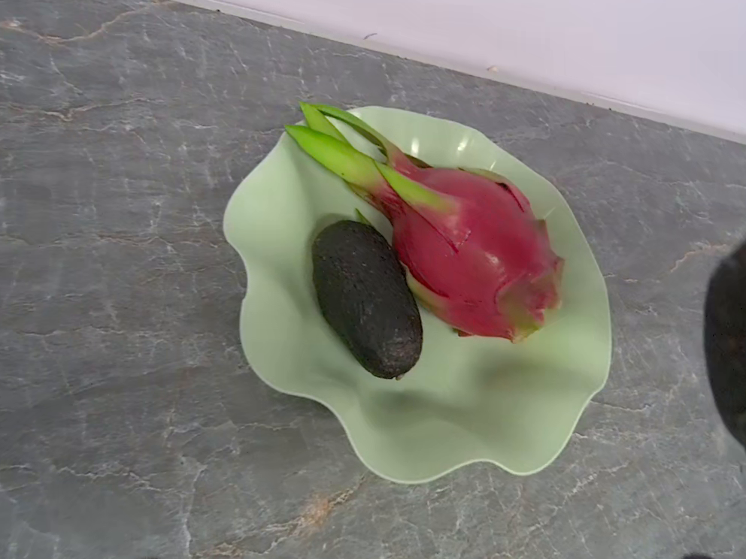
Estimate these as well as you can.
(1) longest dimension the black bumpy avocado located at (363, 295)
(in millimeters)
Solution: About 91 millimeters
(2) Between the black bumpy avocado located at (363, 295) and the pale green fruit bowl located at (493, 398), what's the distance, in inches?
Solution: About 3.9 inches
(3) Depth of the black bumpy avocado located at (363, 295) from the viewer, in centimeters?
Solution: About 28.2 centimeters
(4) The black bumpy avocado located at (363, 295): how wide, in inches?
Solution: About 2.0 inches
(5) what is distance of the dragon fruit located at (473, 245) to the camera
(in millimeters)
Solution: About 276 millimeters
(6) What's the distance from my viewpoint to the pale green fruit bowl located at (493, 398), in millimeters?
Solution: About 308 millimeters
